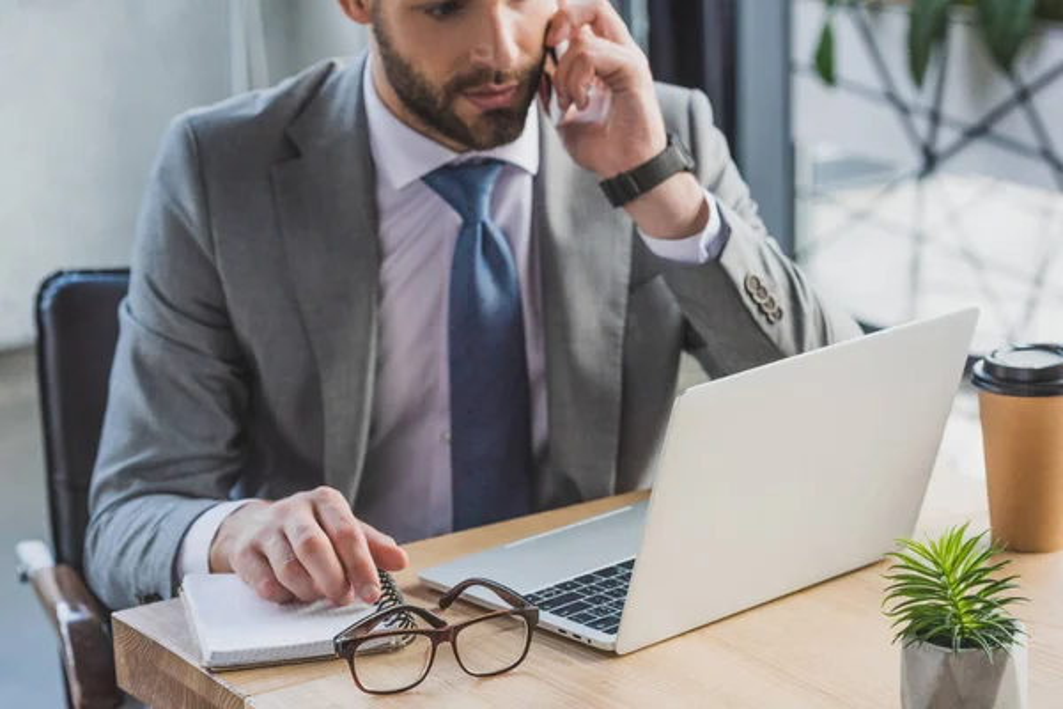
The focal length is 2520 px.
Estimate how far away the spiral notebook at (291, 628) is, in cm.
185.9
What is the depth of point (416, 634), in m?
1.816
